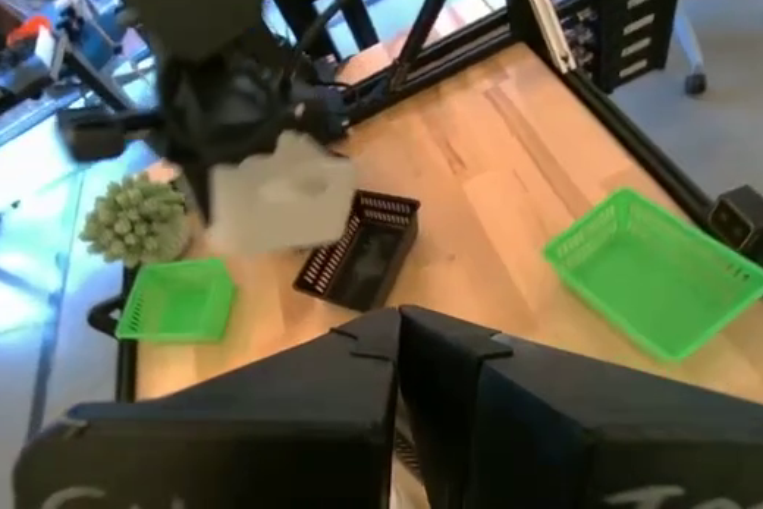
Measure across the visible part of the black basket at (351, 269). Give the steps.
Real size: about 15.6 cm
Edge pixels: (334, 303), (385, 196)
Size in pixels = sqrt((385 - 334)^2 + (303 - 196)^2) = 119 px
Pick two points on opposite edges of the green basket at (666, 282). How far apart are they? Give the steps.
Real size: about 11.7 cm
Edge pixels: (614, 322), (691, 226)
Size in pixels = sqrt((691 - 614)^2 + (322 - 226)^2) = 123 px
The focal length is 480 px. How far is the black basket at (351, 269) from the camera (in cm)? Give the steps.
Depth = focal length * real size / size in pixels = 480 * 15.6 / 119 = 62.9 cm
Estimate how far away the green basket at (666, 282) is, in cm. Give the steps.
Depth = focal length * real size / size in pixels = 480 * 11.7 / 123 = 45.7 cm
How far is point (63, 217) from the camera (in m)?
2.413
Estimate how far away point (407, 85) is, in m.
0.790
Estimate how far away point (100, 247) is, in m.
0.695
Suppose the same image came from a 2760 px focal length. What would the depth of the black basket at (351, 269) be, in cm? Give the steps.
Depth = focal length * real size / size in pixels = 2760 * 15.6 / 119 = 361.8 cm
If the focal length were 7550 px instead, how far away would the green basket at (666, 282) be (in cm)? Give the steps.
Depth = focal length * real size / size in pixels = 7550 * 11.7 / 123 = 718.2 cm
